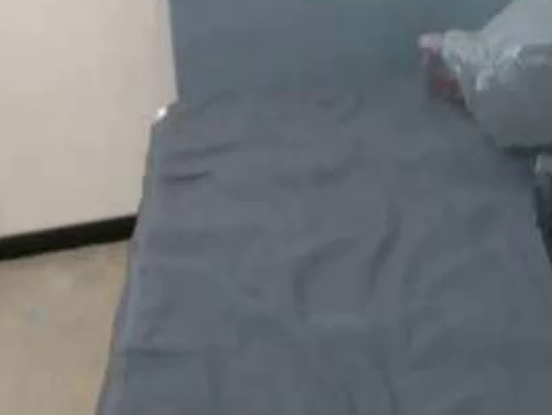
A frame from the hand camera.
How far away from the viewer does point (151, 70) sit, in inches?
59.6

What is the depth value of point (439, 89), in inches?
41.3

How far from the camera would you say point (6, 394) is, in inches?
42.5

When you look at this photo, can you tell me which of the two, point (299, 395) or point (57, 263), is positioned farther away from the camera that took it?
point (57, 263)

closer to camera: point (15, 392) or point (221, 45)?
point (15, 392)

